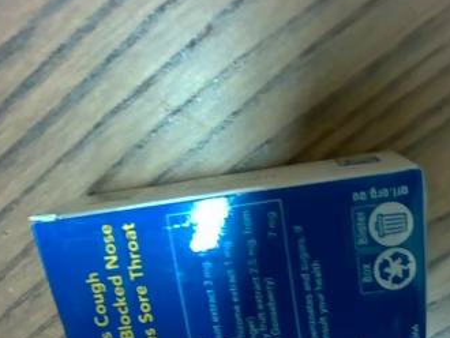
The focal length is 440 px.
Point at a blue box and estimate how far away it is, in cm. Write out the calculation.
Pixel: (237, 278)
Endpoints: (63, 323), (424, 314)
Size in pixels = sqrt((424 - 63)**2 + (323 - 314)**2) = 361 px
Real size ~ 7.8 cm
Depth = focal length * real size / size in pixels = 440 * 7.8 / 361 = 9.5 cm
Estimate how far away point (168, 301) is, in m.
0.094
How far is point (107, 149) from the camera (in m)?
0.115
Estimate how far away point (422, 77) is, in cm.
10.8
